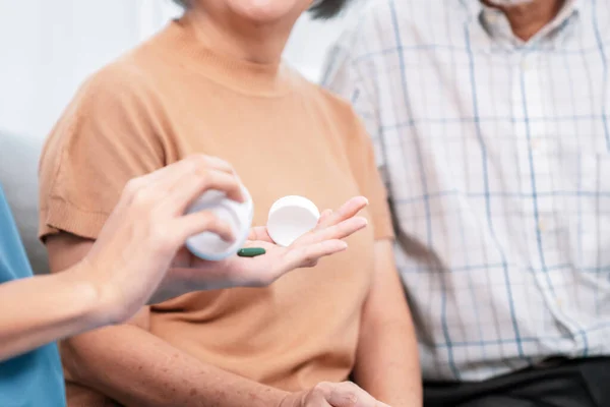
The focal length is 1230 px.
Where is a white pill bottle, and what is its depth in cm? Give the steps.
Location: (224, 214)
Opposite edges: (203, 258), (243, 186)
Span in the image = √((243 − 203)² + (258 − 186)²) = 82 px
Actual span ≈ 6.0 cm
Depth = focal length × actual span ÷ span in the image = 1230 × 6.0 ÷ 82 = 90.0 cm
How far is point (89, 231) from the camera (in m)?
1.124
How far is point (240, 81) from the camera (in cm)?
127.7
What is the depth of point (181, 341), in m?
1.184
